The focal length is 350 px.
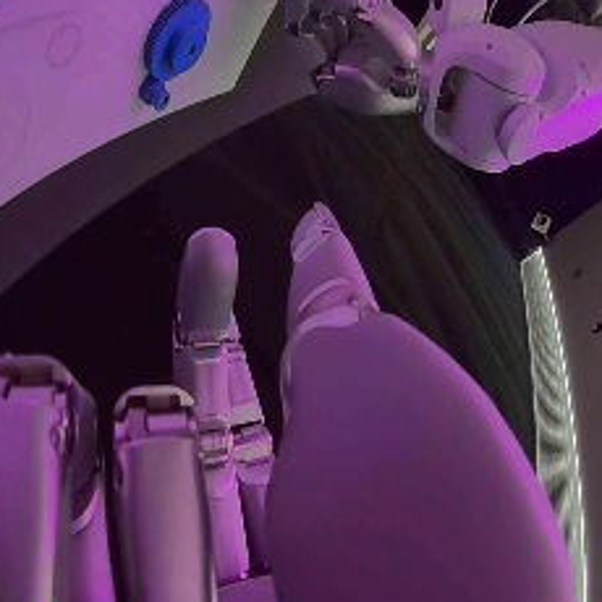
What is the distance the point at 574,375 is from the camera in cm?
170.5

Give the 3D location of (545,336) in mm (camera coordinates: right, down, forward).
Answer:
(1673, 144, 2064)

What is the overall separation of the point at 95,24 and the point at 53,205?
141 mm

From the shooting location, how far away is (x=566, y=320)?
79.59 inches

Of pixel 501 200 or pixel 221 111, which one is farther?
pixel 501 200

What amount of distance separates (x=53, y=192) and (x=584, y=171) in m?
3.42

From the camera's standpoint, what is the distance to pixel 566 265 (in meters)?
2.34

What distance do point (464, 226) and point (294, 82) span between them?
1768 millimetres

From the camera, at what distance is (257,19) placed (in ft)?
1.11

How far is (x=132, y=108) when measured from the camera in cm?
26.9

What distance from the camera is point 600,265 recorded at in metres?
1.99

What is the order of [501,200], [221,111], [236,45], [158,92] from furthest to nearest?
[501,200] > [221,111] > [236,45] > [158,92]

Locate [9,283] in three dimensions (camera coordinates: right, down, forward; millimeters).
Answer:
(-262, -22, 256)

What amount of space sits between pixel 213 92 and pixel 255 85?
0.427ft

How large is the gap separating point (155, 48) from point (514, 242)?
3.32 meters

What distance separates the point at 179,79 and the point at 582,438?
2.06 m

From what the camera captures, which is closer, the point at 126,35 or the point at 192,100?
the point at 126,35

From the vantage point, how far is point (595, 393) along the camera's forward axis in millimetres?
1496

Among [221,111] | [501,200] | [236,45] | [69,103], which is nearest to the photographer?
[69,103]

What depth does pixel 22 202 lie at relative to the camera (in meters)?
0.22

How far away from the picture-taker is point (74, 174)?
26.5 centimetres

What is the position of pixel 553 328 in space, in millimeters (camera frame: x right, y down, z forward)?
(1743, 98, 2066)

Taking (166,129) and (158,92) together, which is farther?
(166,129)
